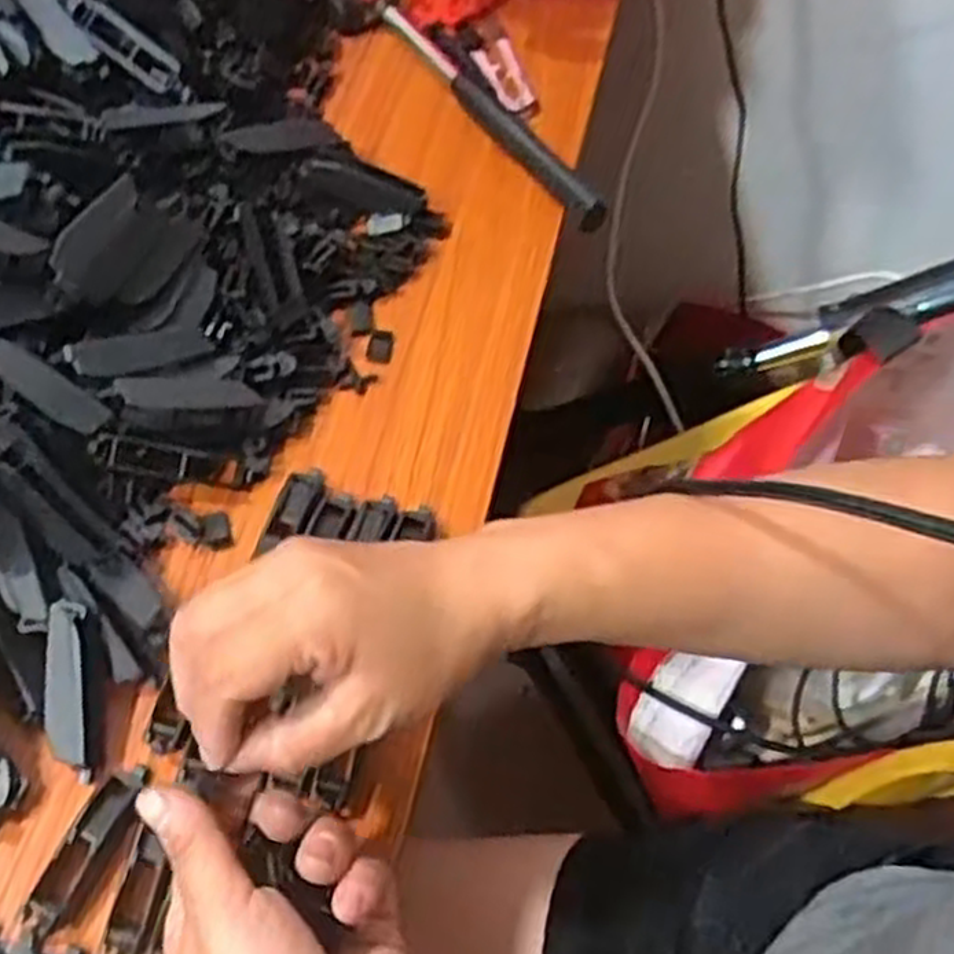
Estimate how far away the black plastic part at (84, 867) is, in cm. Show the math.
Endpoints: (141, 768), (34, 943)
True size ≈ 8.2 cm
Size in pixels = √((141 - 34)² + (943 - 768)²) = 205 px
Focal length ≈ 1010 px
Depth = focal length × true size / size in pixels = 1010 × 8.2 / 205 = 40.4 cm
